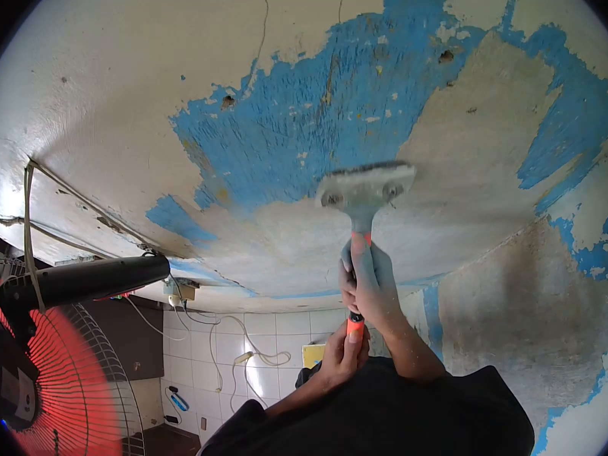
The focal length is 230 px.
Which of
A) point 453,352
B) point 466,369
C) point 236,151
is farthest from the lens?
point 453,352

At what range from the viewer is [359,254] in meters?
0.237

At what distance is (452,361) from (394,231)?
32.61 inches

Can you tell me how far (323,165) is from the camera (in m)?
0.219

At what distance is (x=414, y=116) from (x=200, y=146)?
18.0cm

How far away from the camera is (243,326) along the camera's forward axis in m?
1.957

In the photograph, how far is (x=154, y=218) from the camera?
0.283 metres

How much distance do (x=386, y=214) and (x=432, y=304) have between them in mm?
985

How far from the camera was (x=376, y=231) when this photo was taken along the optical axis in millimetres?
374

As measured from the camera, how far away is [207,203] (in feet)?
0.868

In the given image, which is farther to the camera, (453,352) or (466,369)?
(453,352)

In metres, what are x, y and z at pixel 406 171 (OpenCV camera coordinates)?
(0.100, -0.056, 0.210)

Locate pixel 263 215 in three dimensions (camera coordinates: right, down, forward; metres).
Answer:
(-0.053, -0.016, 0.304)

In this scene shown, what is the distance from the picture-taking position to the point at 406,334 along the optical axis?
0.258 meters

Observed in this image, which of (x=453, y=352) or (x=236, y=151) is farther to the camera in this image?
(x=453, y=352)

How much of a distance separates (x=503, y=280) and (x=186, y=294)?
94.5 cm

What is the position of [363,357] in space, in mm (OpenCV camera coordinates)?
(97, 212, 335)

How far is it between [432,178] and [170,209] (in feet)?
1.063

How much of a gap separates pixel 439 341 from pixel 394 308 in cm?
97.7

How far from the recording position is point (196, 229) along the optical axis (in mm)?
330

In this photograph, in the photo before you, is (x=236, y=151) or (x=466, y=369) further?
(x=466, y=369)

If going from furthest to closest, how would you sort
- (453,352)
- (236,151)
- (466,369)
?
(453,352), (466,369), (236,151)

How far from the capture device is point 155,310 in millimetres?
1987
